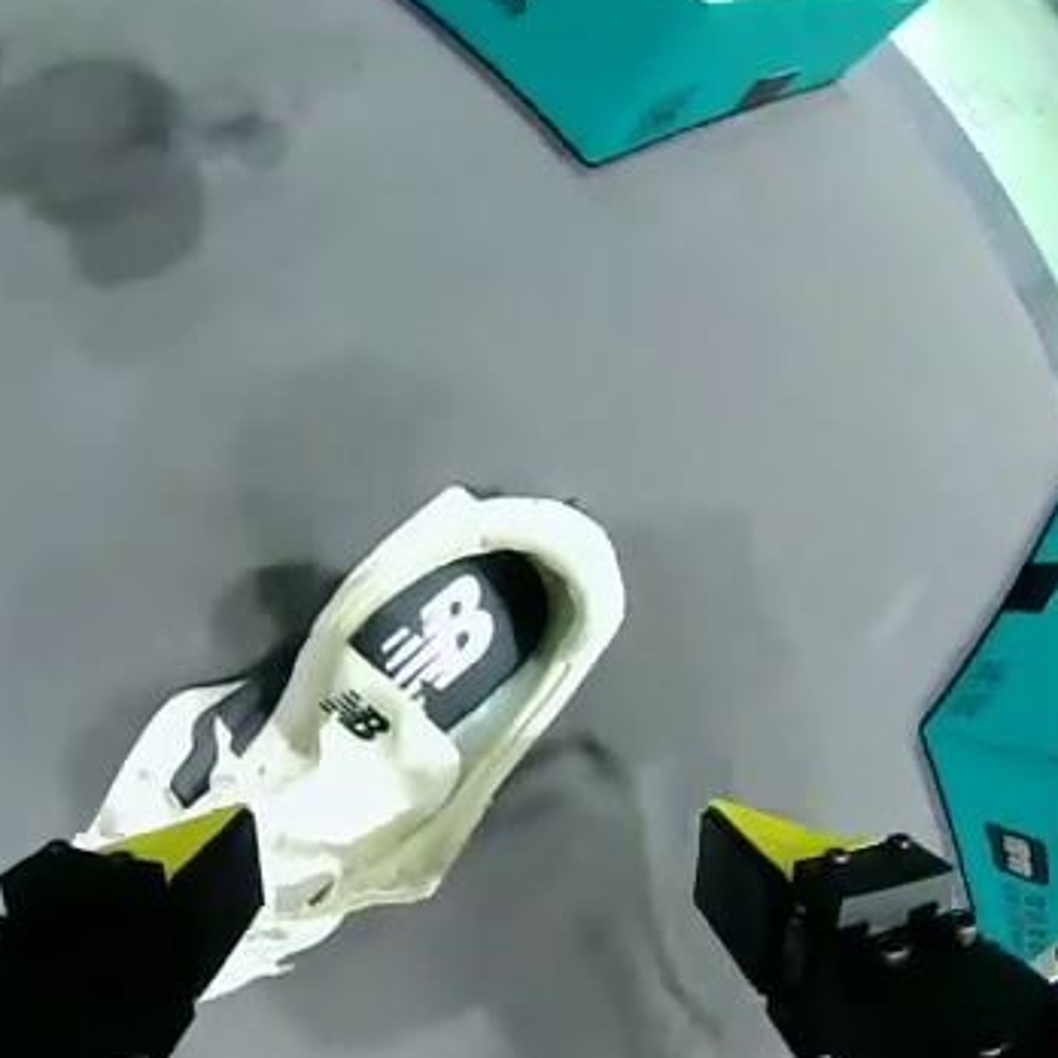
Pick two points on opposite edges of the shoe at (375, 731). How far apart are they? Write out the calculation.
True size ≈ 8.3 cm
Edges: (304, 638), (464, 849)
Size in pixels = sqrt((464 - 304)^2 + (849 - 638)^2) = 265 px
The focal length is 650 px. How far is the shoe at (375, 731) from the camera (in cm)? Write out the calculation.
Distance = focal length * true size / size in pixels = 650 * 8.3 / 265 = 20.4 cm
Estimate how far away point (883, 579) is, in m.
0.340
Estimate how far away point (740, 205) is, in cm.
32.1
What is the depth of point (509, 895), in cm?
29.8
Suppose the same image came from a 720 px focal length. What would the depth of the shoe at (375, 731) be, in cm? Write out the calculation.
Distance = focal length * true size / size in pixels = 720 * 8.3 / 265 = 22.6 cm
